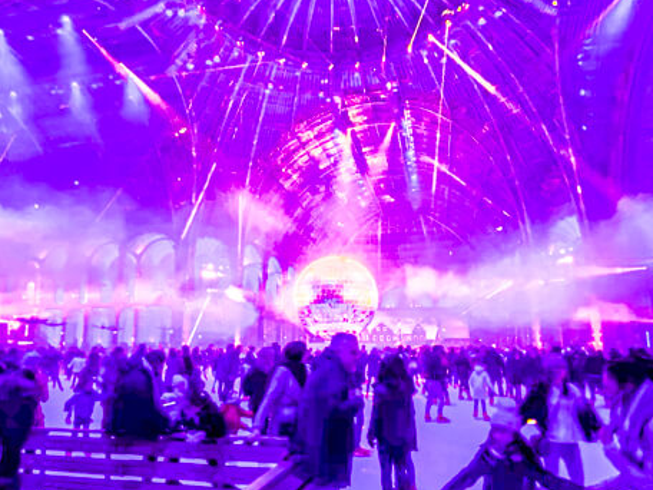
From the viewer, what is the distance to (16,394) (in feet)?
13.5

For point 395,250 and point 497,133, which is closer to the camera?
point 497,133

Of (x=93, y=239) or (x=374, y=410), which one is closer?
(x=374, y=410)

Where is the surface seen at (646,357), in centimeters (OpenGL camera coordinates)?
(172, -60, -290)

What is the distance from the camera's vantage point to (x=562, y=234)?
25.9 meters

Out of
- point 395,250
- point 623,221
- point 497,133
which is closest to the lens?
point 623,221

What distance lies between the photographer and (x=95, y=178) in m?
27.7

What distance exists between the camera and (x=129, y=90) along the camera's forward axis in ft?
78.5

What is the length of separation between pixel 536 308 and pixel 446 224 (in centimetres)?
1212

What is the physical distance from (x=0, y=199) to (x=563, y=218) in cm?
2800

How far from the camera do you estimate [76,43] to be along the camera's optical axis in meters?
20.9

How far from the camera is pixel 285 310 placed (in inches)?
1483

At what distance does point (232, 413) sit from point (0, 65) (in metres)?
22.7

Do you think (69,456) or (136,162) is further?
(136,162)

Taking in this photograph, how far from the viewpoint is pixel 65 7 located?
60.0 ft

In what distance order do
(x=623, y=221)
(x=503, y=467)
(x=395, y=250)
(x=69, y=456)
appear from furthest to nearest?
(x=395, y=250)
(x=623, y=221)
(x=69, y=456)
(x=503, y=467)

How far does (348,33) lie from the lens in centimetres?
2255

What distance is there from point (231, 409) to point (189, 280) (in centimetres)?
2049

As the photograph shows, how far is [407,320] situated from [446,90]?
1959 centimetres

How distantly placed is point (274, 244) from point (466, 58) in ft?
56.5

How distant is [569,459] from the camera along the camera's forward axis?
17.7 feet

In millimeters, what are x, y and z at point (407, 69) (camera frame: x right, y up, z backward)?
(3665, 8009, -23944)

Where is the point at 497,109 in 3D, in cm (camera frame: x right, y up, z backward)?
(789, 628, -2443)
